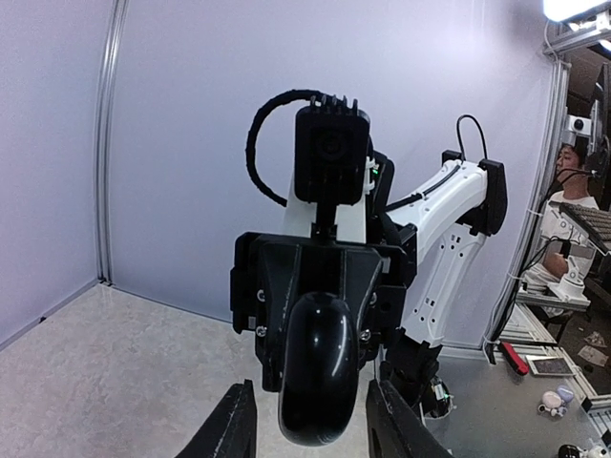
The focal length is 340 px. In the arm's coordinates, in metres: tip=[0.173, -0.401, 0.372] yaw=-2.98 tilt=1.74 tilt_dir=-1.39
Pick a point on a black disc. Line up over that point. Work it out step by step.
Black disc: at (319, 366)
Going straight down, the gripper lands at: (310, 396)
Offset right in the image ≈ -0.001 m
Offset up in the image ≈ -0.007 m (as if seen from straight overhead; perspective puts the point's pixel above the landing spot)
Image right, in the arm's axes = (cos(yaw), sin(yaw)) = (cos(-2.98), sin(-2.98)) = (-0.987, -0.161)
Image up, in the arm's axes = (-sin(yaw), cos(yaw)) = (0.161, -0.987)
Move = offset right × image right + offset up × image up = -0.001 × (-0.987, -0.161) + (-0.007) × (0.161, -0.987) = (0.000, 0.007) m
Target = tip + move = (0.173, -0.401) + (0.000, 0.007) = (0.173, -0.394) m
Length of the move = √(0.000² + 0.007²) = 0.007 m
Lined up before moving (within 0.02 m)? 0.007 < 0.02, so yes
